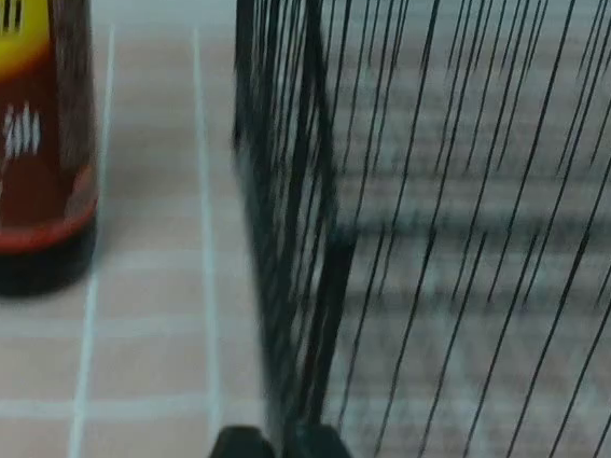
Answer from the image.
the surface at <260, 296> distance from lens ... 400 millimeters
the surface at <511, 97> distance from viewpoint ... 564 millimeters
range the surface at <511, 97> to the surface at <260, 296> ... 237 millimeters
range to the surface at <482, 273> ... 440 millimeters
the surface at <23, 138> or the surface at <334, 216> farther away ... the surface at <23, 138>
the surface at <542, 68> depth (from camera) ... 598 millimeters
